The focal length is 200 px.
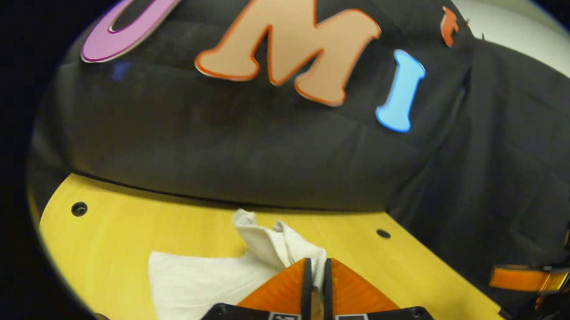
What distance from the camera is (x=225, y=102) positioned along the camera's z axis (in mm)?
329

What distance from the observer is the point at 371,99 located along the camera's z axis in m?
0.373

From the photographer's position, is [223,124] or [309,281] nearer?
[309,281]

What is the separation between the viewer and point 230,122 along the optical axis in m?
0.352

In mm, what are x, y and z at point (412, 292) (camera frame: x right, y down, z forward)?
(234, 295, 247)

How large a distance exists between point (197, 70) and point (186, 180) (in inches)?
9.58

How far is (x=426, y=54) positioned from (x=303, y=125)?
1.145ft

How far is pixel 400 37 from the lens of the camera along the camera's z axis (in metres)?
0.294

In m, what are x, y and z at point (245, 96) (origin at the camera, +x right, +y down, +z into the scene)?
(-0.073, -0.125, 0.331)

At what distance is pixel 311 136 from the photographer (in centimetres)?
40.3

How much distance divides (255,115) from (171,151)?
0.182 m

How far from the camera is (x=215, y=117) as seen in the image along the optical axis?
34.0 centimetres

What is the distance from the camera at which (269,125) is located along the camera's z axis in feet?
1.222

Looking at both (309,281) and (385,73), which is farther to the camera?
(385,73)

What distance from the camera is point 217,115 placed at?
338mm

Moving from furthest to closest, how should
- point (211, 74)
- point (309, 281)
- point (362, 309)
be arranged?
point (211, 74) > point (309, 281) > point (362, 309)

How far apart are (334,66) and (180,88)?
0.279 m
